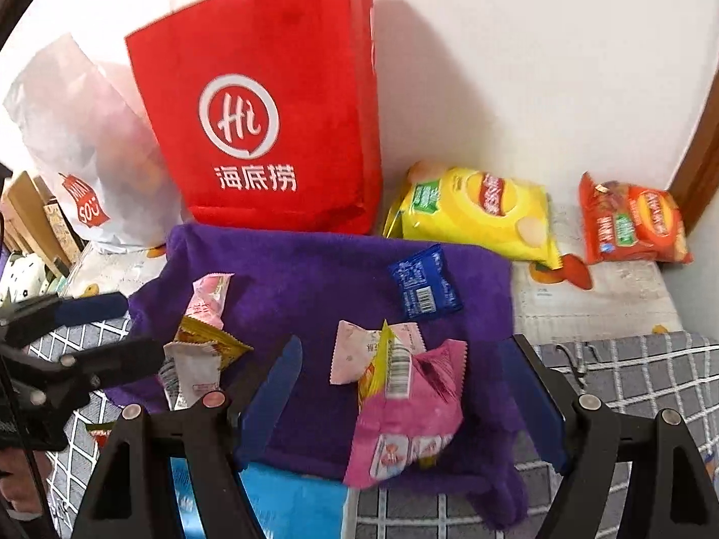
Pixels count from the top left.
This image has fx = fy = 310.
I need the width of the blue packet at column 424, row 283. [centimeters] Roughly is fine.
4 centimeters.
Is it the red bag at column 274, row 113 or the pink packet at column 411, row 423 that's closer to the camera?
The pink packet.
